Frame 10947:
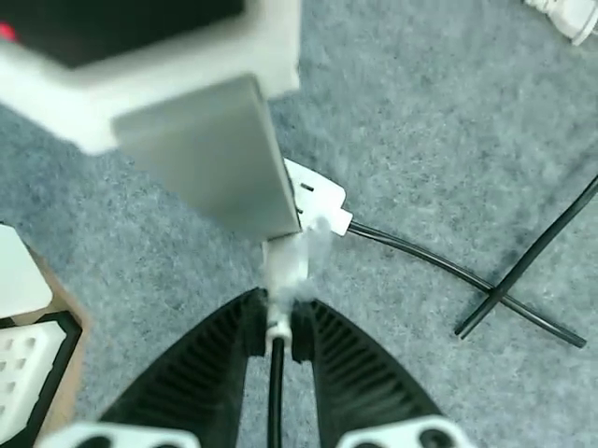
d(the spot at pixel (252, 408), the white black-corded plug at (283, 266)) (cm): 10
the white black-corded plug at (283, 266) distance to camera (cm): 13
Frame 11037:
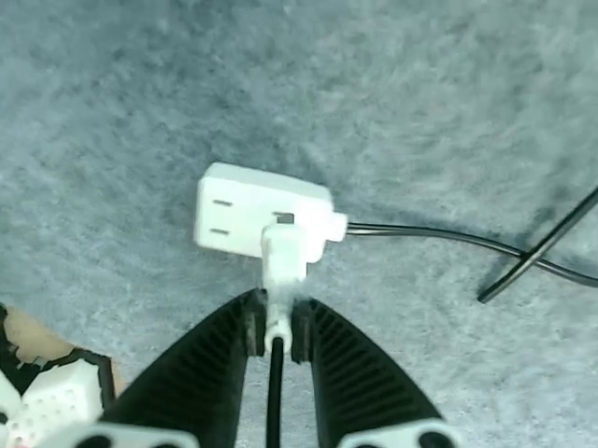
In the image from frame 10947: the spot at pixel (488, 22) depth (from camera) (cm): 23
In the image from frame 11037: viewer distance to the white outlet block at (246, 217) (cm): 15
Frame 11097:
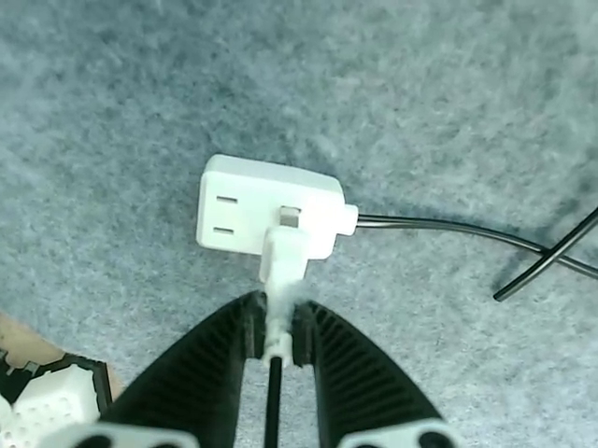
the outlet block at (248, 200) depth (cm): 14
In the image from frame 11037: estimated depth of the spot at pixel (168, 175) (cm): 17
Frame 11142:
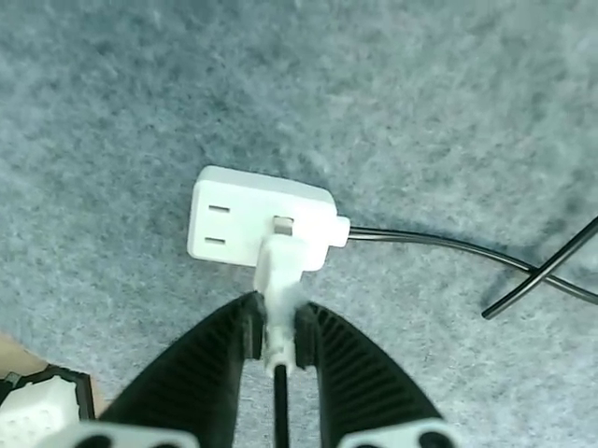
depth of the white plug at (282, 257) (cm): 13
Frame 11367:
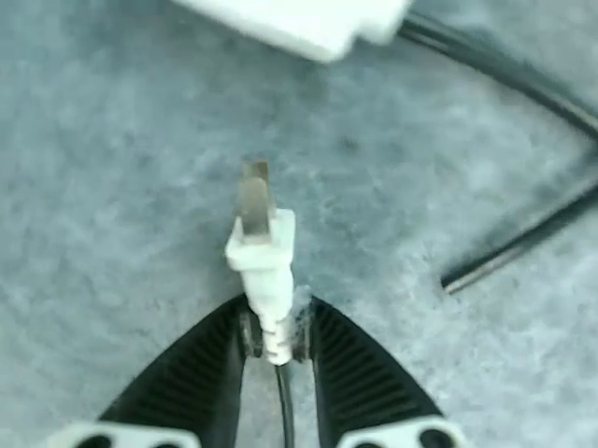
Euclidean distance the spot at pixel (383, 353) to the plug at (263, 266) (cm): 4
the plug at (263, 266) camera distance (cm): 9
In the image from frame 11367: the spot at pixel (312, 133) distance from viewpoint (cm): 11
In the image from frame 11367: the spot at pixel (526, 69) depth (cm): 10
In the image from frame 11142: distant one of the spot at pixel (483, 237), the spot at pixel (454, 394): spot at pixel (454, 394)
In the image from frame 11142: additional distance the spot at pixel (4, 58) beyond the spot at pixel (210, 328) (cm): 4
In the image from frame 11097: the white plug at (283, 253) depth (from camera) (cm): 13
